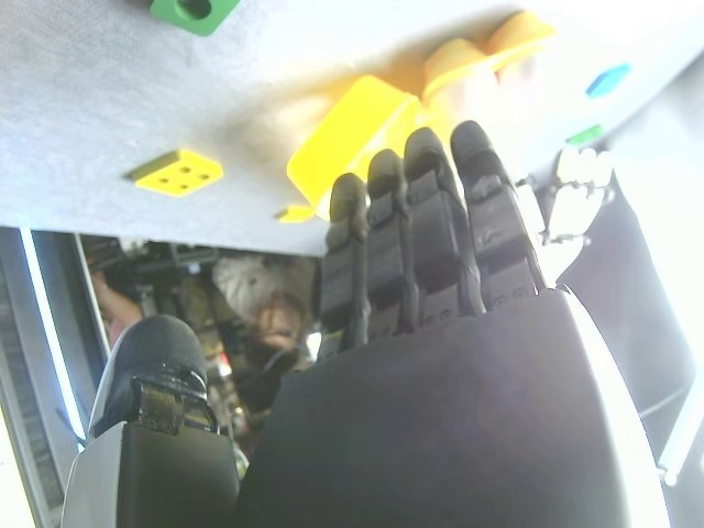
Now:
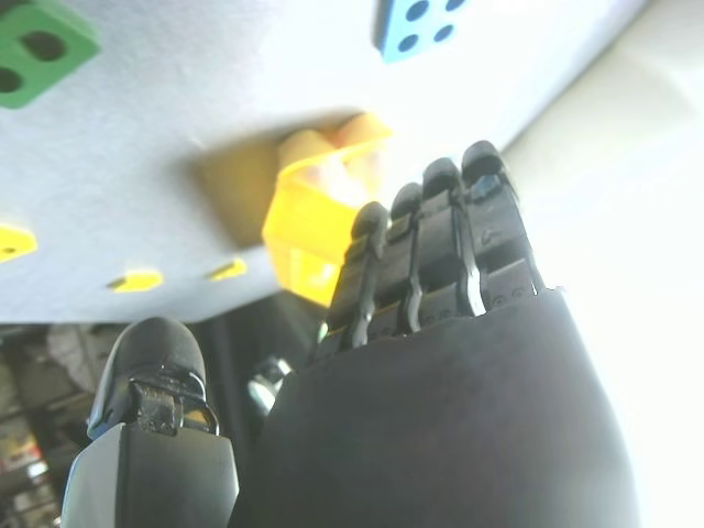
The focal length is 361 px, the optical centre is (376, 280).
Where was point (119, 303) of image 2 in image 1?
[282, 233]
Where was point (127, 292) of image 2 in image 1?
[288, 222]
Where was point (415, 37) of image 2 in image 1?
out of view
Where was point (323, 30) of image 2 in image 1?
out of view
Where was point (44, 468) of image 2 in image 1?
[229, 370]
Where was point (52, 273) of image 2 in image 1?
[234, 201]
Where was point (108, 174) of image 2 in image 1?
[275, 103]
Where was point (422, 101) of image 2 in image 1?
out of view
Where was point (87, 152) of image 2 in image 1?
[259, 80]
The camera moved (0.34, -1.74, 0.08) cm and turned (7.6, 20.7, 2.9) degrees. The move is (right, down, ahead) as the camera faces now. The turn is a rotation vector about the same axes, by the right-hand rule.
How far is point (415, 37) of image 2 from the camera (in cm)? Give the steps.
Same point in image 1: out of view, so can't triangulate
Depth ≈ 19.6 cm
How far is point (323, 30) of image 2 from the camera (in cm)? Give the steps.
Same point in image 1: out of view, so can't triangulate
Depth ≈ 16.6 cm
